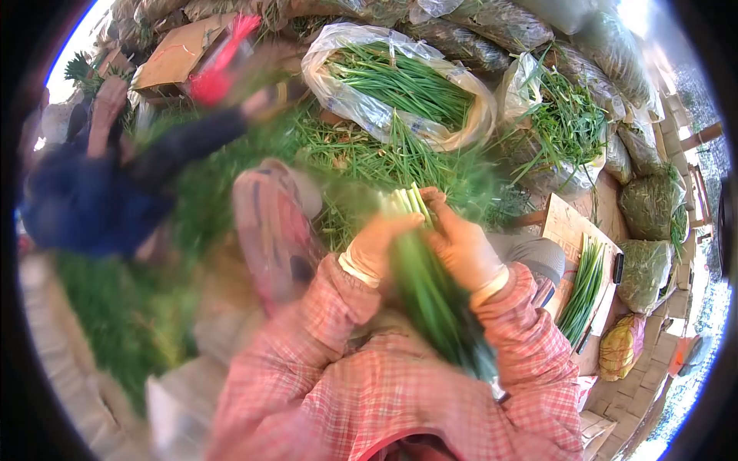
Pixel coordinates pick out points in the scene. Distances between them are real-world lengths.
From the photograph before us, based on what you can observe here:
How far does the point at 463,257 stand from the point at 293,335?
0.744 feet

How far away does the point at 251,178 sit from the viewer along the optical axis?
29.8 cm

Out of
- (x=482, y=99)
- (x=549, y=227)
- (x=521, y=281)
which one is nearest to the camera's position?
(x=521, y=281)

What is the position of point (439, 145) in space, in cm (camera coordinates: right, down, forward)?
(17.8, -24.7, 63.2)

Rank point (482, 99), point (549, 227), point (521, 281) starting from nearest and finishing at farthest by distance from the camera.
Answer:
point (521, 281)
point (549, 227)
point (482, 99)

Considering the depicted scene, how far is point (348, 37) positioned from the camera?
51.2 cm

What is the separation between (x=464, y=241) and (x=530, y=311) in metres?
0.126

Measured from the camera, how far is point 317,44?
0.527m

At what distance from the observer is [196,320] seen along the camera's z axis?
61.9cm

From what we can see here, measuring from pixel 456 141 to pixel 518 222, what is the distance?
353 mm

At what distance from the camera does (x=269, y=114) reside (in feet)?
2.366

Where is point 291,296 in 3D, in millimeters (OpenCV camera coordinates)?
(-130, 98, 331)

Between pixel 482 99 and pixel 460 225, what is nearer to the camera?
pixel 460 225

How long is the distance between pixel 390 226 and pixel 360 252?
0.049 m

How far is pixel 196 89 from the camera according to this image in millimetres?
518

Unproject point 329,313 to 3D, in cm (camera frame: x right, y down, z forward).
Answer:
(-6.0, 10.2, 27.6)

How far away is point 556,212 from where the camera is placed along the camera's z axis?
1.601ft

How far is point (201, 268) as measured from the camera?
2.196ft

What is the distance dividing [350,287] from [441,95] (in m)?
0.672

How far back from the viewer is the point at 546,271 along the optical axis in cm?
33.6

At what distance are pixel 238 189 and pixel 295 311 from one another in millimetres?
193

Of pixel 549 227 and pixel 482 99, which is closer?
pixel 549 227
